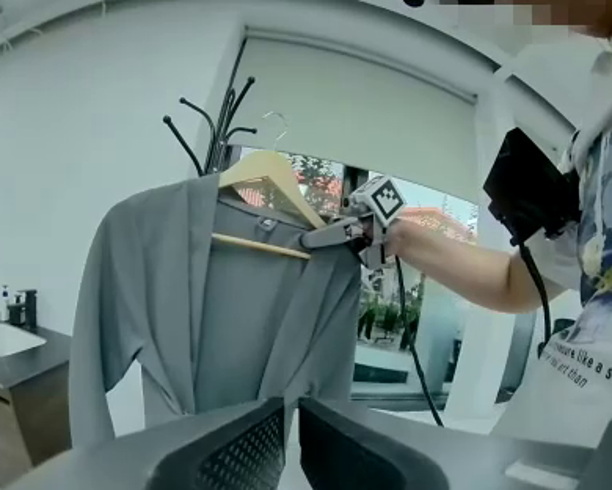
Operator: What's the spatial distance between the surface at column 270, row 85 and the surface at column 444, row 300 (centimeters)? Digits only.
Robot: 161.9
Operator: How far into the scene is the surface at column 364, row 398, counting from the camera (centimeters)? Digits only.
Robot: 121.7
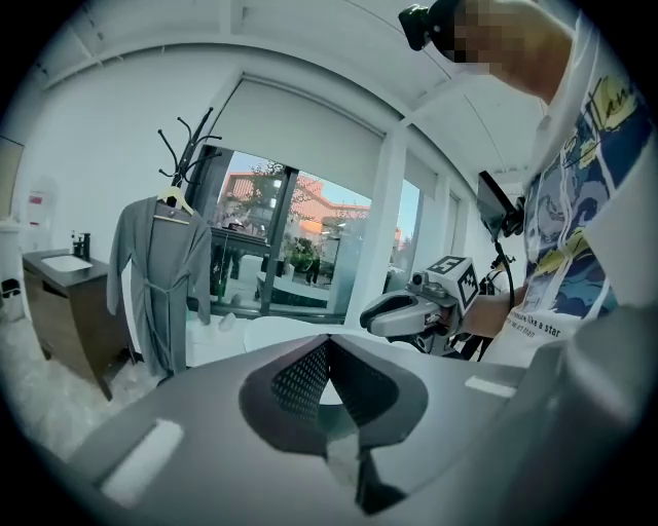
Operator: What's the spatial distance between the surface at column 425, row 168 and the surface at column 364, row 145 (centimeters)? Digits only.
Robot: 102.2
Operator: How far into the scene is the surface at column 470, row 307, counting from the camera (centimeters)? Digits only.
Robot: 19.1
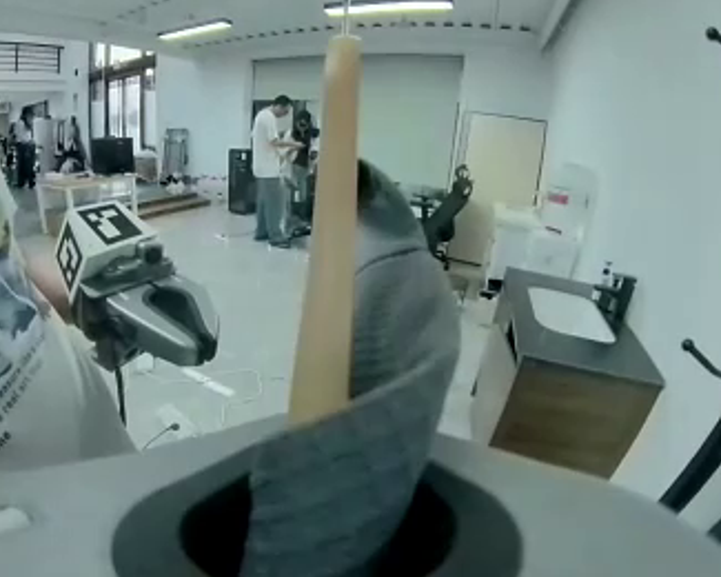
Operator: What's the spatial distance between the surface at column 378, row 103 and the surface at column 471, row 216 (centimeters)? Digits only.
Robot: 183.8
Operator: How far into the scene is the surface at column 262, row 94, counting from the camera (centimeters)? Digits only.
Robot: 421.8
